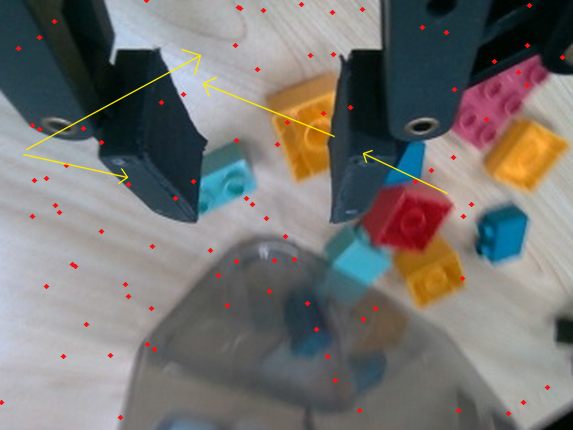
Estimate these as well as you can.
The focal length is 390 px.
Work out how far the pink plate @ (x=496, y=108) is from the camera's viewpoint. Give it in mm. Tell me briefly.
Depth: 177 millimetres.
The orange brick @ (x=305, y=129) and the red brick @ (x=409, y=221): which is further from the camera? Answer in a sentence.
The more distant is the red brick.
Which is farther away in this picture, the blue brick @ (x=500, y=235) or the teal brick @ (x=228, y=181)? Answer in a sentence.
The blue brick is the more distant one.
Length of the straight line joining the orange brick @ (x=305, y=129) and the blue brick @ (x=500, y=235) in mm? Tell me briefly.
Roughly 142 millimetres in a straight line.
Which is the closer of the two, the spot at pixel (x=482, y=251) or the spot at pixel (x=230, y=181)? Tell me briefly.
The spot at pixel (x=230, y=181).
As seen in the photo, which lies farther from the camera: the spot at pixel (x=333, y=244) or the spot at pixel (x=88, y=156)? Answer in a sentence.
That's the spot at pixel (x=333, y=244).
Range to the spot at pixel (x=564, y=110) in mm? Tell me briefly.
198 millimetres from the camera.
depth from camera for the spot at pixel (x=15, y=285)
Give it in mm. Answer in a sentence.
I'd estimate 187 millimetres.
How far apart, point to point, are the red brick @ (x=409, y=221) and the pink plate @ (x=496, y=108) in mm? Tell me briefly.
Around 66 millimetres.
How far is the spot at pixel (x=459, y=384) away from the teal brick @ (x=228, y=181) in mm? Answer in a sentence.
They're about 166 millimetres apart.
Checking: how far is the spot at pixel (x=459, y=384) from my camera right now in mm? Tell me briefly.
Roughly 208 millimetres.
